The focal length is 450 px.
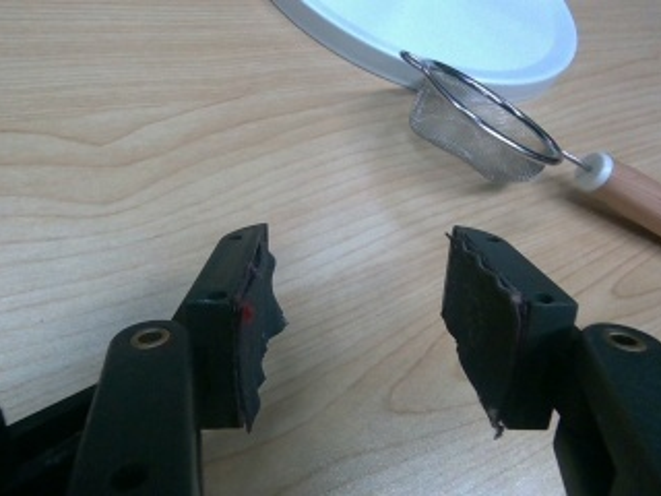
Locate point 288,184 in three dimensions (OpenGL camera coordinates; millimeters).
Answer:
(-16, 24, -168)

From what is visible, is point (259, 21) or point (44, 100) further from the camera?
point (259, 21)

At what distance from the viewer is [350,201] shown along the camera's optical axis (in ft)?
0.568

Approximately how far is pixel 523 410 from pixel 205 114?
0.149 meters

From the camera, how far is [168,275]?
136 mm

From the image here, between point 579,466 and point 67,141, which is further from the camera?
point 67,141

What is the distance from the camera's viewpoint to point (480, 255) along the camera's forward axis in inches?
3.55

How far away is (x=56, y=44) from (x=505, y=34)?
229 mm

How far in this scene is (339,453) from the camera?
0.125 m

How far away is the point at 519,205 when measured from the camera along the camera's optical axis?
201mm

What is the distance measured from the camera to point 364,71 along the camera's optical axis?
0.218m

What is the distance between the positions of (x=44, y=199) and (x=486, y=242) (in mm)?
129

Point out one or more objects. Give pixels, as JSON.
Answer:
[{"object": "strainer", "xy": [480, 118]}]

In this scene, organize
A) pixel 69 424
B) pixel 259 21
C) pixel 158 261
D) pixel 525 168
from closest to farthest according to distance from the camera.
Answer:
pixel 69 424
pixel 158 261
pixel 525 168
pixel 259 21

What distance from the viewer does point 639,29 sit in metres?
0.350

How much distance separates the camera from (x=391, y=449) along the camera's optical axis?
0.427 ft

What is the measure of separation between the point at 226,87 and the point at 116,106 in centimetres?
4.4

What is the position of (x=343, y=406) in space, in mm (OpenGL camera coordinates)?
(4, -47, -133)
